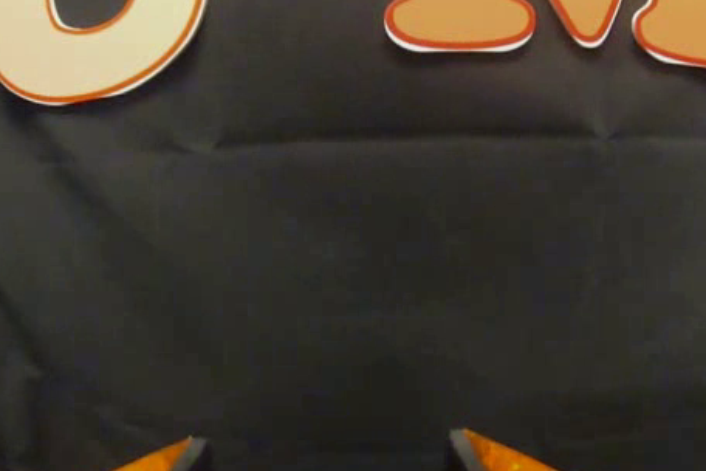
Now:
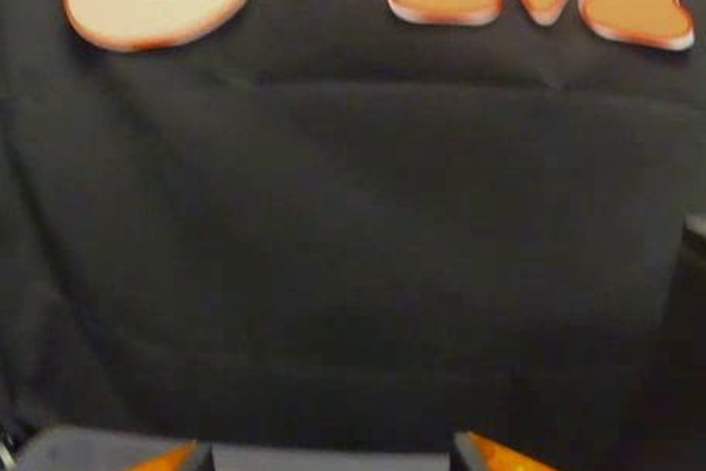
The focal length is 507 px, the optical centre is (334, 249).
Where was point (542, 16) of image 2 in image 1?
[587, 38]
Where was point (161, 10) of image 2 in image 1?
[95, 52]
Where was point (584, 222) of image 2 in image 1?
[632, 293]
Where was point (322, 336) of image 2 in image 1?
[329, 427]
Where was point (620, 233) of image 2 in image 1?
[671, 301]
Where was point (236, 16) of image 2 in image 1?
[185, 54]
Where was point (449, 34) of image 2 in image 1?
[468, 69]
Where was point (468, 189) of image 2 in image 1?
[496, 266]
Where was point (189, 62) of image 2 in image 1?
[137, 120]
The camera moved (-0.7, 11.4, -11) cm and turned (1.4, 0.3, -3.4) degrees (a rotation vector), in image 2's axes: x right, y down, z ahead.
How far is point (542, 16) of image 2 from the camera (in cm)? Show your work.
Same point in image 1: (587, 38)
Lens distortion: too large to triangulate
Depth by eye ≈ 47.1 cm
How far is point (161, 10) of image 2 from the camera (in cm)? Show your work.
Same point in image 1: (95, 52)
Lens distortion: too large to triangulate
Depth by eye ≈ 52.8 cm
